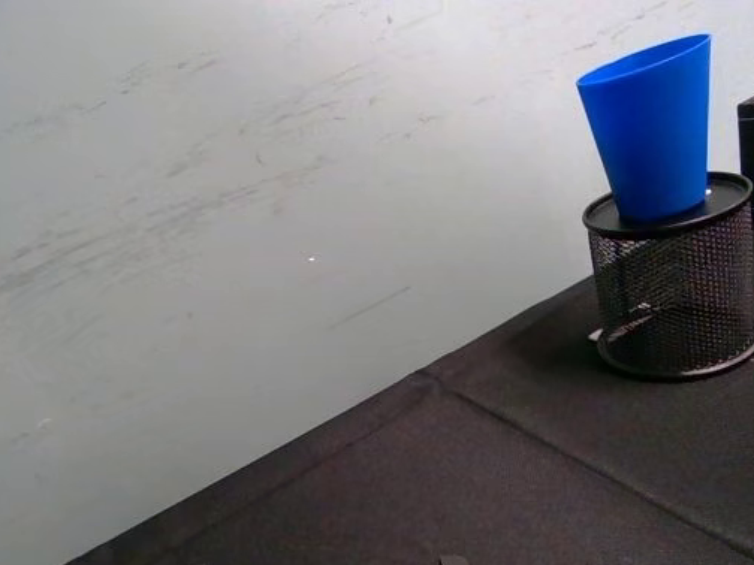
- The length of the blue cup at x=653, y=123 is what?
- 3.8 inches
